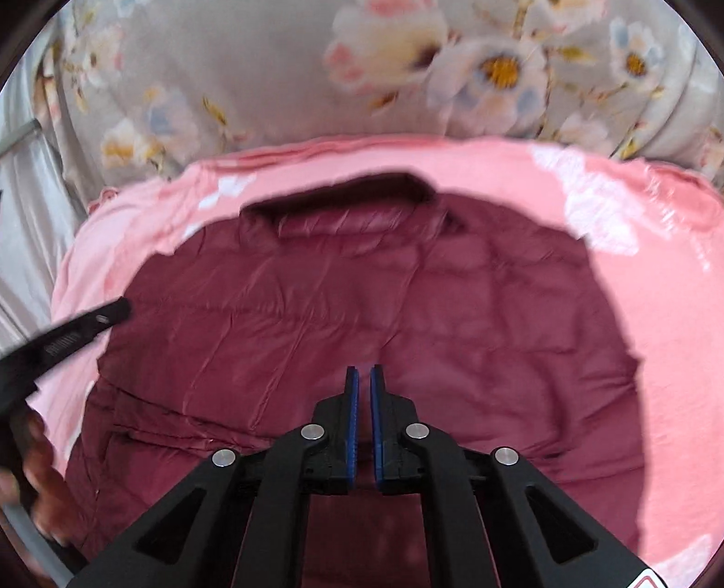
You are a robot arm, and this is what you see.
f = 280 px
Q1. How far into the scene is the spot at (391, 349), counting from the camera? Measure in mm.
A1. 167 mm

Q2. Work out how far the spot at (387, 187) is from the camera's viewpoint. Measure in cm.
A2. 30.0 cm

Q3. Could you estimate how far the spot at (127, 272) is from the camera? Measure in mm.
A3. 355 mm

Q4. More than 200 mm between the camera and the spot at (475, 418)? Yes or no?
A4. no

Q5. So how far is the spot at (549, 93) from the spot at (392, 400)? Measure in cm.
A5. 54.2 cm

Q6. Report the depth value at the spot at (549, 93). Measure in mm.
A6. 318 mm

